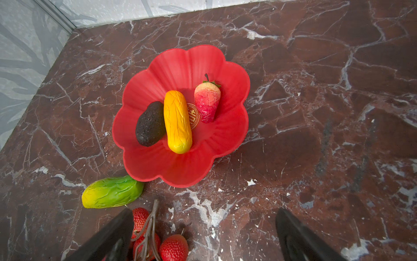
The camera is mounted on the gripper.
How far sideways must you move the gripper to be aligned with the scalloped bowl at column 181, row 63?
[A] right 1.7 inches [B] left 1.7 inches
[B] left 1.7 inches
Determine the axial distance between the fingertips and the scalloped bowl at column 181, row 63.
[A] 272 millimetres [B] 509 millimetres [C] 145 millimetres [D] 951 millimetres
[A] 272 millimetres
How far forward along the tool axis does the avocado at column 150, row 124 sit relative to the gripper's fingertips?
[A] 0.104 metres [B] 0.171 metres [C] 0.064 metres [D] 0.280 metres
[B] 0.171 metres
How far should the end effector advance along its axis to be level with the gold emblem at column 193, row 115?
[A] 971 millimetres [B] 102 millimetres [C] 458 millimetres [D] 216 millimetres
[D] 216 millimetres
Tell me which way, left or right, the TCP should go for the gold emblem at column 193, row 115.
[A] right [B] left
[B] left
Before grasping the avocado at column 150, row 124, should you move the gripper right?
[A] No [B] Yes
[A] No
